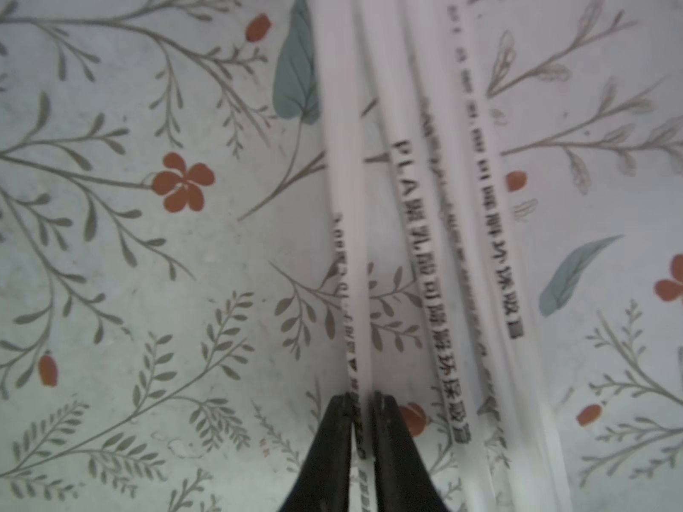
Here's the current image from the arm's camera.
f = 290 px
**Question:** Distance of the point at <255, 45> relative to the point at <94, 95>? Give it in cm. Roughly is fine. Return JSON.
**Answer:** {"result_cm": 5}

**Question:** What's the depth of the point at <282, 318> in this frame? Give it in cm. Roughly is fine. Return JSON.
**Answer:** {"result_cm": 10}

**Question:** More than 5 centimeters between the camera and the point at <94, 95>? Return JSON.
**Answer:** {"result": true}

**Question:** depth from camera for the point at <324, 309>
Give it in cm. Roughly is fine. Return JSON.
**Answer:** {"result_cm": 9}

**Question:** Give the depth of the point at <255, 45> relative to the camera. Give it in cm. Roughly is fine. Return JSON.
**Answer:** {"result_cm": 9}

**Question:** Say whether the point at <320, 338> is located less than 6 centimeters from the camera that shot this. Return JSON.
**Answer:** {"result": false}

**Question:** Depth of the point at <418, 184> from the viewer? Give it in cm. Roughly is fine. Return JSON.
**Answer:** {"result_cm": 9}

